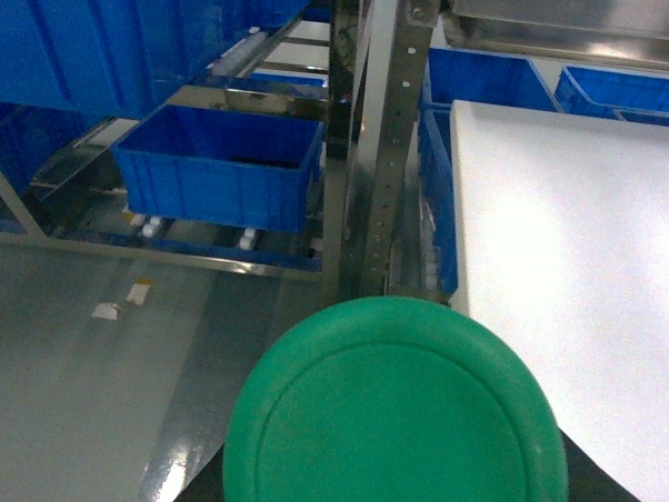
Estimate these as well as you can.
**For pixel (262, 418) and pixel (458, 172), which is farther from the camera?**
pixel (458, 172)

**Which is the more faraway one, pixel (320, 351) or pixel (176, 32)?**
pixel (176, 32)

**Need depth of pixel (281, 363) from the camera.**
6.5 cm

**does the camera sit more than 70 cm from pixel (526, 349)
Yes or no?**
no

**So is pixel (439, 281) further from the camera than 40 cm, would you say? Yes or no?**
yes

